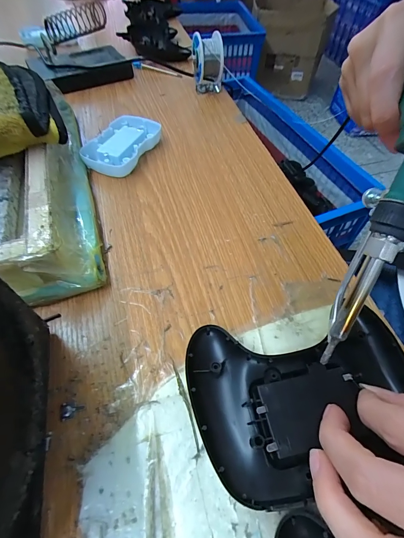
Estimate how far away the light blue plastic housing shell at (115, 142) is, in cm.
30.4
